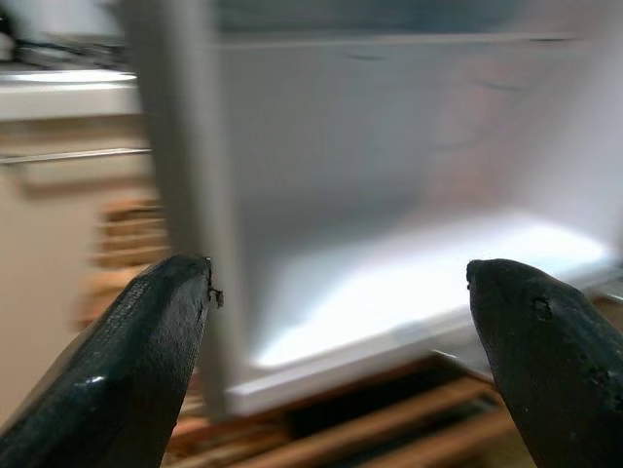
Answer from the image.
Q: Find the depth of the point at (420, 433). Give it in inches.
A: 10.7 inches
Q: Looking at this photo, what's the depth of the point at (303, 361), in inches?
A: 10.9 inches
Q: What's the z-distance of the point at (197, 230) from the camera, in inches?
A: 8.3 inches
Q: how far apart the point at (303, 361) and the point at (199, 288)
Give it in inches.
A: 8.1 inches
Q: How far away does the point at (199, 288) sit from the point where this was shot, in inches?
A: 3.5 inches
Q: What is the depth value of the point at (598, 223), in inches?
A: 15.0 inches
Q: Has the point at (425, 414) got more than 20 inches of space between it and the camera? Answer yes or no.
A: no
